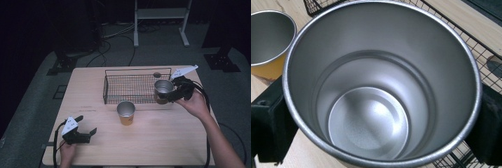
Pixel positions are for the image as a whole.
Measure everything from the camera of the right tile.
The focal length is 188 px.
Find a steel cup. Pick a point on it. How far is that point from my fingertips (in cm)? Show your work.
Where the fingertips would meet: at (370, 76), depth: about 11.2 cm
Steel cup: at (380, 87), depth: about 12.5 cm
Forward = object depth - fingertip depth = 12.5 - 11.2 = 1.3 cm
Right of the fingertips: about 0.8 cm
Down from the fingertips: about 0.8 cm
Straight-line distance = sqrt(forward^2 + right^2 + down^2) = sqrt(1.3^2 + 0.8^2 + 0.8^2) = 1.7 cm
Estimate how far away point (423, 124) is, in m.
0.10
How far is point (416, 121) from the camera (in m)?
0.10
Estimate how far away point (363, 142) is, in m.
0.11
